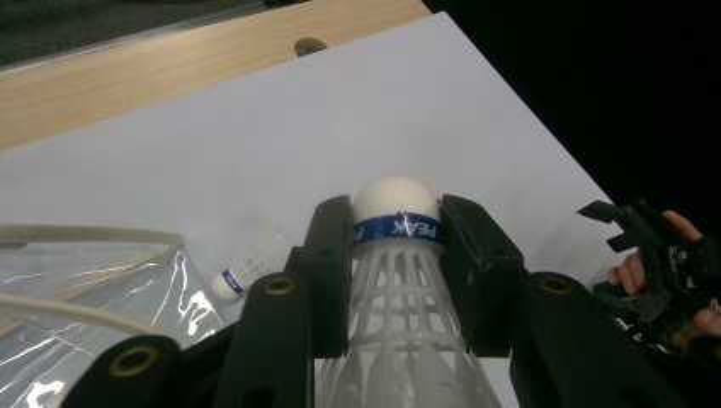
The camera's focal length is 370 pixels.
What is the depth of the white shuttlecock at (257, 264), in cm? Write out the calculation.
True span ≈ 7.7 cm
Opposite edges: (226, 300), (282, 236)
Apparent span = √((282 − 226)² + (300 − 236)²) = 85 px
Depth = focal length × true span ÷ apparent span = 370 × 7.7 ÷ 85 = 33.5 cm
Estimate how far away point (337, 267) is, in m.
0.077
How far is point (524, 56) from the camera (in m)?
0.698
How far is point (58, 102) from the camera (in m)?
0.376
